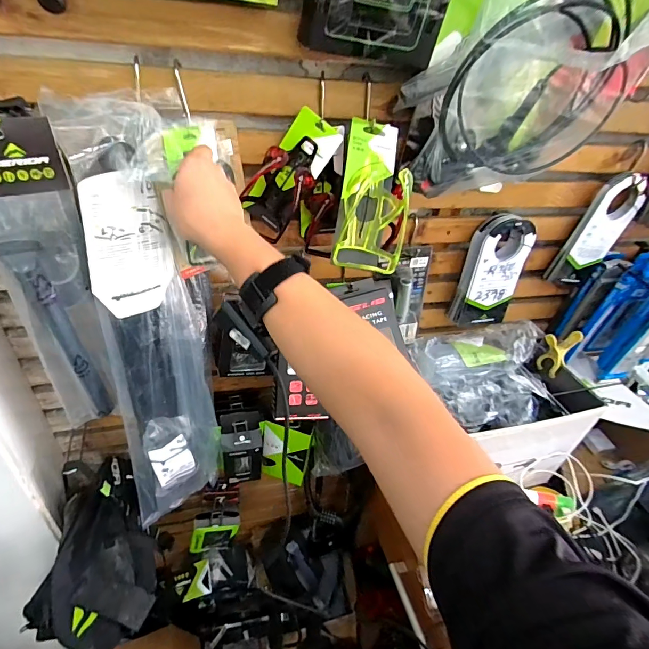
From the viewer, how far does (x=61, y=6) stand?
0.407 meters

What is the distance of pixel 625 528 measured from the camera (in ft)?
2.742

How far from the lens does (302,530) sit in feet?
3.610

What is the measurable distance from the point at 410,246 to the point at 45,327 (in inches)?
22.49

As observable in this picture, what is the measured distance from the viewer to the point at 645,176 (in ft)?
2.548

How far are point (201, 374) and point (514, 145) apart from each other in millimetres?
587

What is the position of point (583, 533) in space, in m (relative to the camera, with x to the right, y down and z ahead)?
(0.512, 0.421, 0.806)

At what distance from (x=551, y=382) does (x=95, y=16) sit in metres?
0.950

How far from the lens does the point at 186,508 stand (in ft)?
3.190

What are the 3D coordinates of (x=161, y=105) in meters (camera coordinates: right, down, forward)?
(-0.200, -0.263, 0.488)

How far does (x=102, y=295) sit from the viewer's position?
49.3 cm

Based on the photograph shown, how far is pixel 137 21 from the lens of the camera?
0.448m

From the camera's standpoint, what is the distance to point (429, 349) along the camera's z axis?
0.789 metres

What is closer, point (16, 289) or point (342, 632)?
point (16, 289)

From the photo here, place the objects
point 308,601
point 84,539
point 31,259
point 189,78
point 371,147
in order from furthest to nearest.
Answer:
point 308,601 → point 84,539 → point 371,147 → point 189,78 → point 31,259

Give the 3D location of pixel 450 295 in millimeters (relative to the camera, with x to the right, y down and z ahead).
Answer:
(246, -53, 818)

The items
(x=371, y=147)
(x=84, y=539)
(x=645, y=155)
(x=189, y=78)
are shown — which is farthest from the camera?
(x=645, y=155)

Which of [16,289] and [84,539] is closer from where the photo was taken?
[16,289]

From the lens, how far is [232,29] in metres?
0.471

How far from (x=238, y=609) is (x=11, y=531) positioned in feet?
2.324

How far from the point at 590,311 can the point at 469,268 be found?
0.335m

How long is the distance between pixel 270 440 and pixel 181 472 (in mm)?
193
